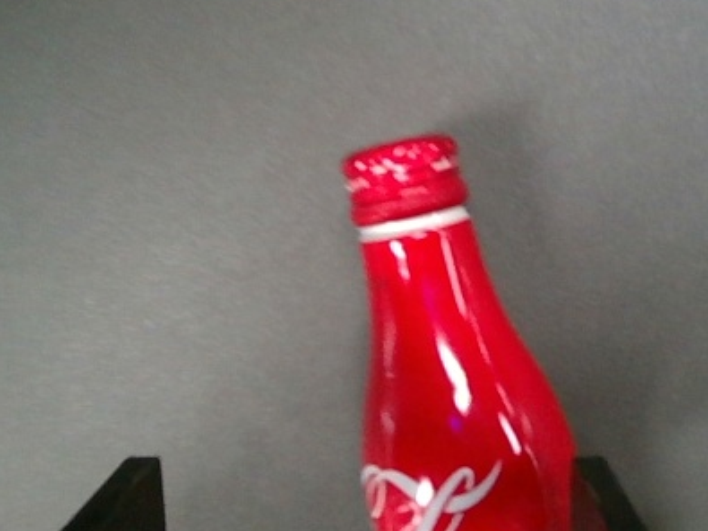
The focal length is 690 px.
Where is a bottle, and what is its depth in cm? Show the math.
Position in the image: (468, 442)
Opposite edges: (365, 433), (541, 374)
Apparent span = √((541 − 365)² + (433 − 374)²) = 186 px
Physical span ≈ 4.2 cm
Depth = focal length × physical span / apparent span = 690 × 4.2 / 186 = 15.6 cm
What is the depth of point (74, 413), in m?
0.20
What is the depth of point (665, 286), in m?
0.18
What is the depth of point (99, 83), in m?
0.19
